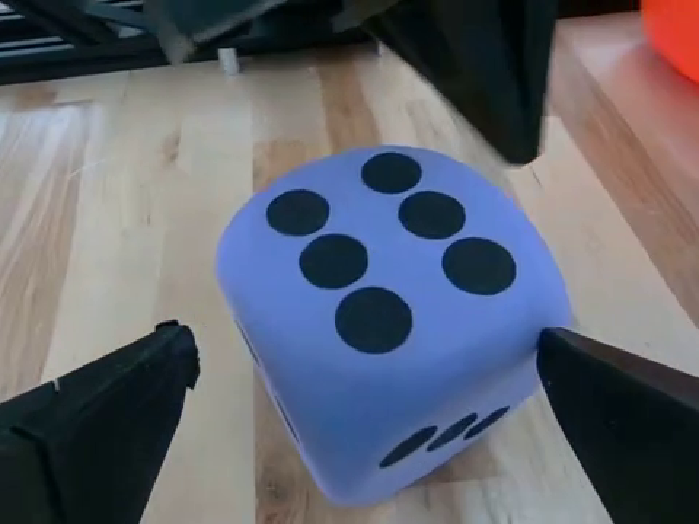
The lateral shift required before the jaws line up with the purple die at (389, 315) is 4 millimeters right.
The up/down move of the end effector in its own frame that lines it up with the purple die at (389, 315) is 8 millimeters up.
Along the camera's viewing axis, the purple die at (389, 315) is 104 millimeters out.
